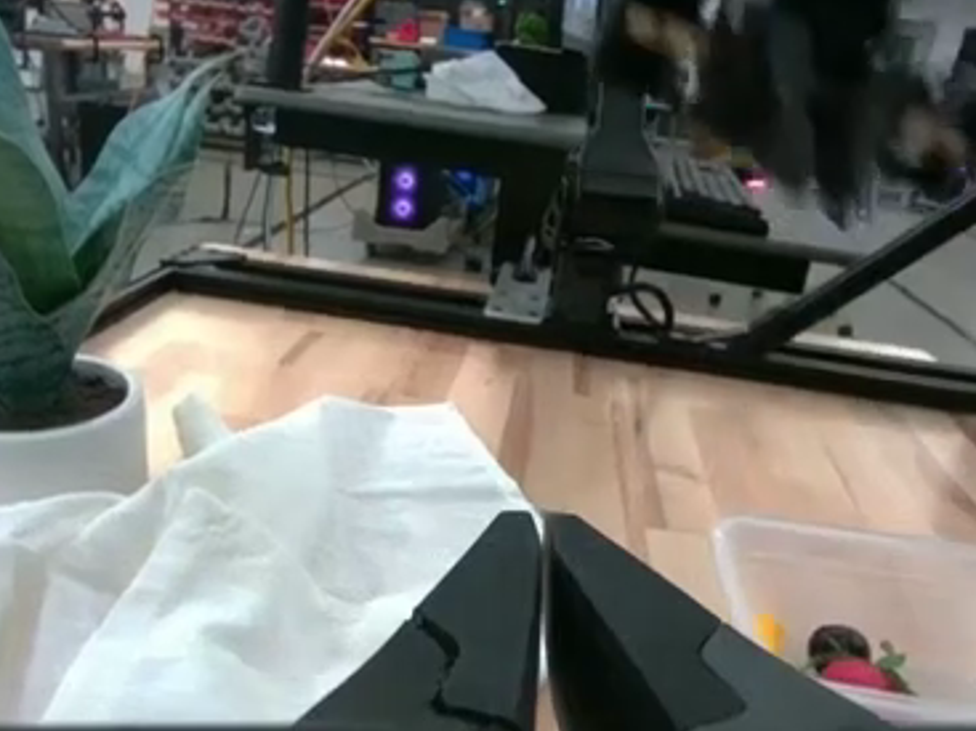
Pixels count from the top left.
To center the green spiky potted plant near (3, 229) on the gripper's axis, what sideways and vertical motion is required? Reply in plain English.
Needs 177 mm to the left and 7 mm up to point at the green spiky potted plant near (3, 229).
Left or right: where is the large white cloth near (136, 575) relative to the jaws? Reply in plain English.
For the large white cloth near (136, 575), it's left.
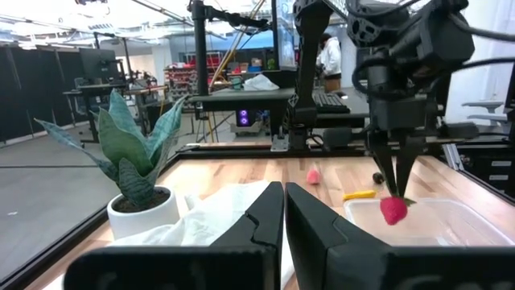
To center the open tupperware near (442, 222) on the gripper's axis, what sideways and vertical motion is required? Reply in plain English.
Needs 273 mm to the right and 191 mm down to point at the open tupperware near (442, 222).
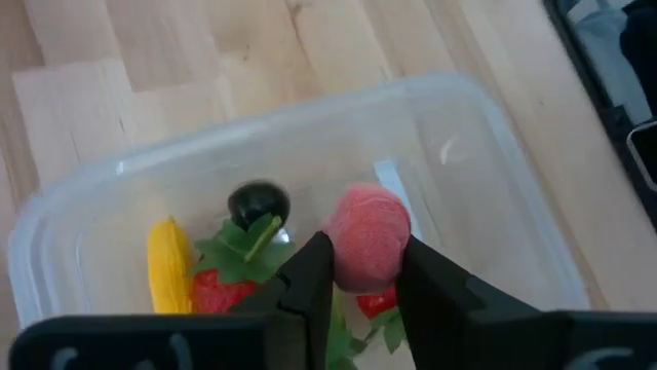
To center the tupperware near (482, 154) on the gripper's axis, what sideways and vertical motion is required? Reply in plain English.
Needs 79 mm to the right and 7 mm up to point at the tupperware near (482, 154).
